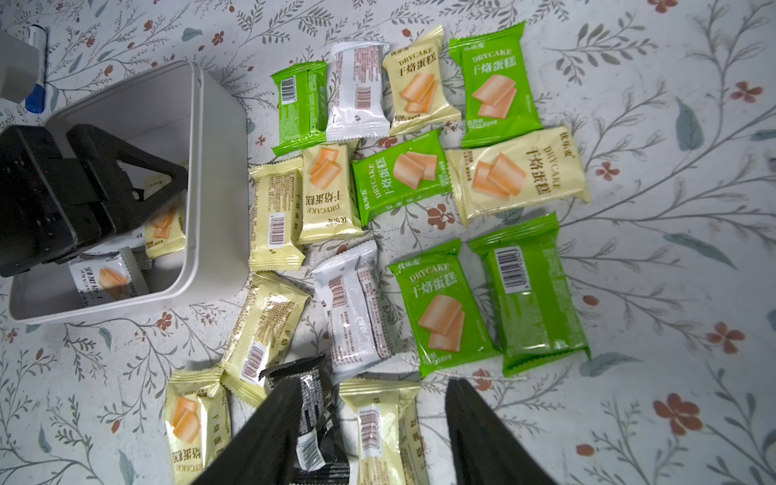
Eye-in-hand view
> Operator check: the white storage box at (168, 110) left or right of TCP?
Left
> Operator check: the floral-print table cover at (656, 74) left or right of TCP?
Right
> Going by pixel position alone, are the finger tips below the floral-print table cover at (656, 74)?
Yes
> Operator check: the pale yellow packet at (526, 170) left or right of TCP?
Right
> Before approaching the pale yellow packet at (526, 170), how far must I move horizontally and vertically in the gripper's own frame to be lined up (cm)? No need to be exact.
Right 10 centimetres, then up 4 centimetres
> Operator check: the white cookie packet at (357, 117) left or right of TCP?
Left
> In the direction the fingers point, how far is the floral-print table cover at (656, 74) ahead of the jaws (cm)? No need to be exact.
About 15 centimetres
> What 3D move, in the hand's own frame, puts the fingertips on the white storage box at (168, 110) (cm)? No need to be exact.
Left 22 centimetres, then up 7 centimetres, then forward 24 centimetres
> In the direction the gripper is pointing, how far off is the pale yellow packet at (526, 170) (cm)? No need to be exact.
About 12 centimetres
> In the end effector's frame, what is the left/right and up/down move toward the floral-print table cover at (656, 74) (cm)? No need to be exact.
Right 19 centimetres, then up 10 centimetres
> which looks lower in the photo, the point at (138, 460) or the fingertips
The point at (138, 460)
